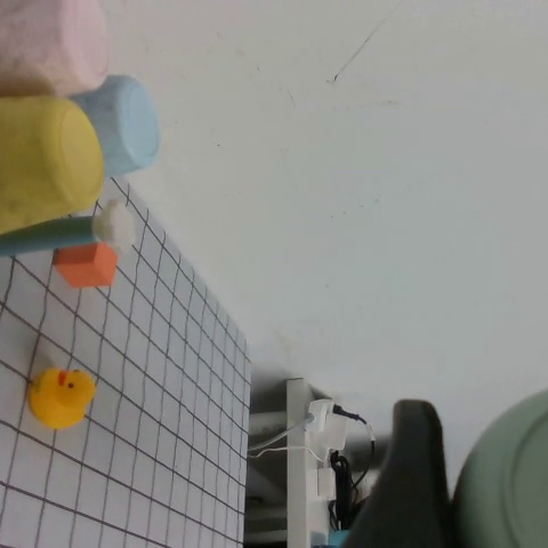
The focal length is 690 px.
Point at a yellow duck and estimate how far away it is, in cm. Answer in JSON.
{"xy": [62, 395], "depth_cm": 57.4}
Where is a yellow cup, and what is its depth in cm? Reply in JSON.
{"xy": [35, 160], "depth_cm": 35.1}
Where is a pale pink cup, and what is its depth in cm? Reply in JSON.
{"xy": [47, 39], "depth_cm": 38.0}
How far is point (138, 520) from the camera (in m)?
0.735
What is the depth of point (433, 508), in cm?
8.2
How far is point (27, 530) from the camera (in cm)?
55.5
